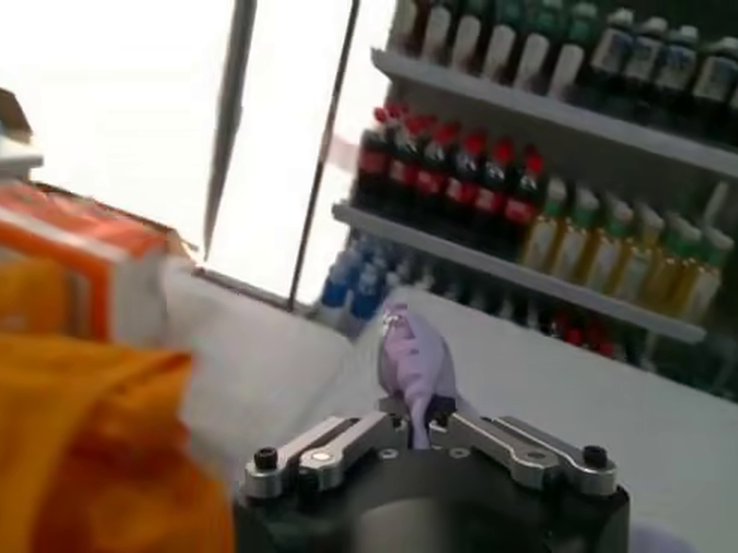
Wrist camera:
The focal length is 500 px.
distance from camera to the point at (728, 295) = 102.3 cm
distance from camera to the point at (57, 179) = 221.1 cm
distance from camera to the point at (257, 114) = 188.3 cm
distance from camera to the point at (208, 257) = 212.0 cm
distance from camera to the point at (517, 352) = 56.0 cm
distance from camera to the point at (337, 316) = 126.8 cm
